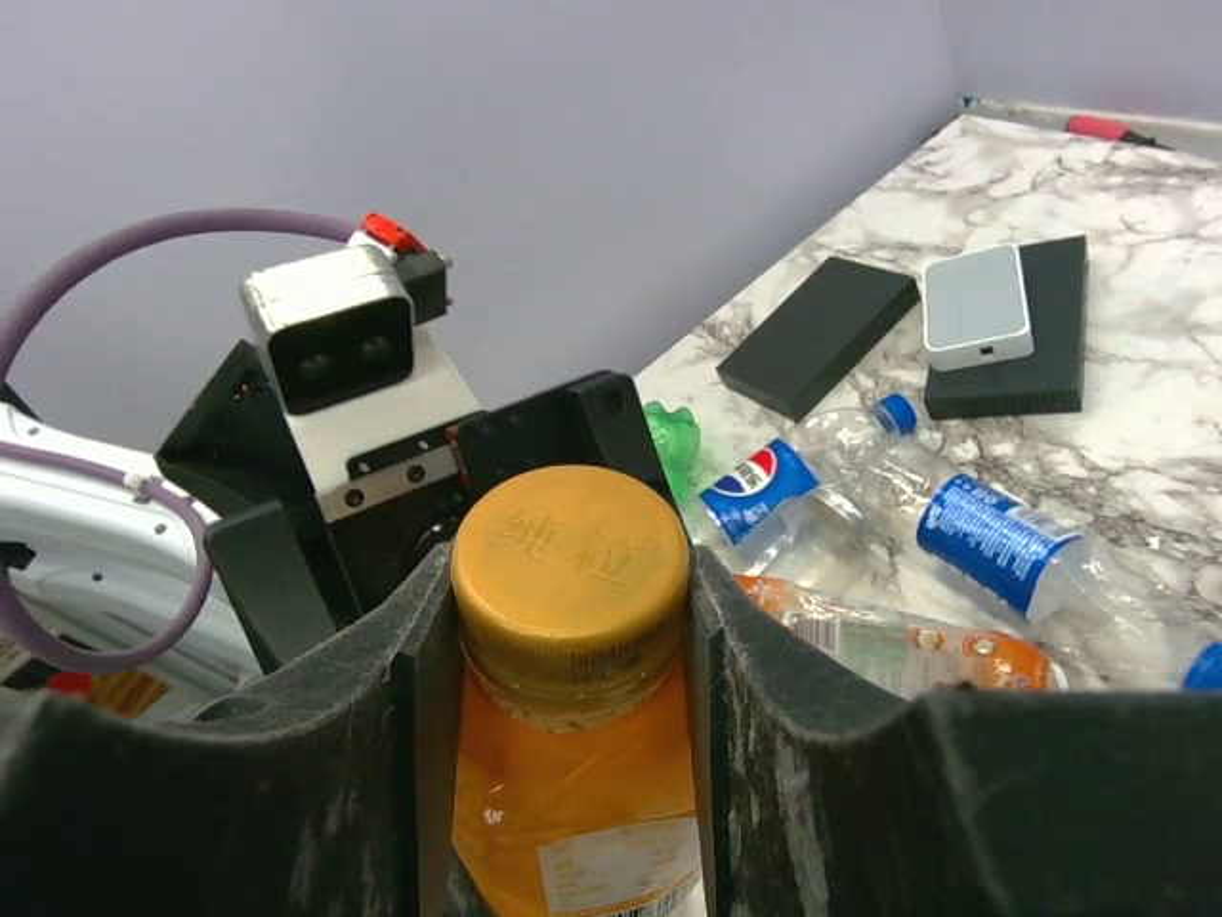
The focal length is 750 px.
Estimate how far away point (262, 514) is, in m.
0.197
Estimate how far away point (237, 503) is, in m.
0.274
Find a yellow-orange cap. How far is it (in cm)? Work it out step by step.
Pixel: (569, 554)
Edge pixels: (569, 467), (569, 717)
Size in the image = 717 - 467 = 250 px
Physical size ≈ 4.1 cm
Distance from the camera = focal length * physical size / size in the image = 750 * 4.1 / 250 = 12.3 cm
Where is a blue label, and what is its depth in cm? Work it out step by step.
Pixel: (995, 539)
Edge pixels: (934, 499), (1043, 569)
Size in the image = sqrt((1043 - 934)^2 + (569 - 499)^2) = 130 px
Physical size ≈ 7.2 cm
Distance from the camera = focal length * physical size / size in the image = 750 * 7.2 / 130 = 41.5 cm
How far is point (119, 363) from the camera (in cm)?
61.6
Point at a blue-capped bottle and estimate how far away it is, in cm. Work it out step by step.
Pixel: (770, 520)
Edge pixels: (778, 438), (866, 562)
Size in the image = sqrt((866 - 778)^2 + (562 - 438)^2) = 152 px
Physical size ≈ 11.0 cm
Distance from the camera = focal length * physical size / size in the image = 750 * 11.0 / 152 = 54.3 cm
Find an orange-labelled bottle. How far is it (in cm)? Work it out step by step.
Pixel: (575, 797)
Edge pixels: (463, 692), (685, 691)
Size in the image = sqrt((685 - 463)^2 + (692 - 691)^2) = 222 px
Physical size ≈ 3.7 cm
Distance from the camera = focal length * physical size / size in the image = 750 * 3.7 / 222 = 12.5 cm
